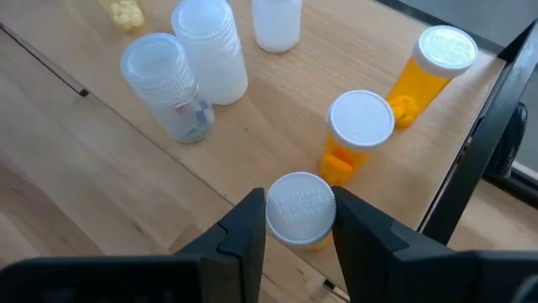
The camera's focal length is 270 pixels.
<question>Distance of the white cap at pixel x=300, y=207 from the gripper fingertips?</question>
<answer>1.5cm.</answer>
